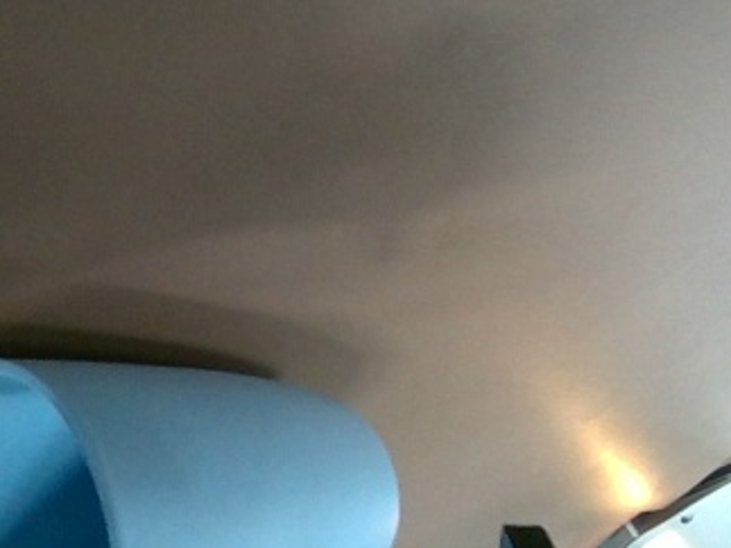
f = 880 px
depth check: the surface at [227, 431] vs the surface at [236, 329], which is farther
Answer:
Probably the surface at [236, 329].
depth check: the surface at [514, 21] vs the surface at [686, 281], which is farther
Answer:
Probably the surface at [686, 281].
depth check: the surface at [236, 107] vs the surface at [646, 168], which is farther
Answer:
Probably the surface at [646, 168].
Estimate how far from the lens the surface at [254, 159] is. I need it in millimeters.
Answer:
I'd say 168 millimeters.
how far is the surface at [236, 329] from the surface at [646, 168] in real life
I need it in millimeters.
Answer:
approx 128 millimeters
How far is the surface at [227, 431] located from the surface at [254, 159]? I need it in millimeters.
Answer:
approx 56 millimeters
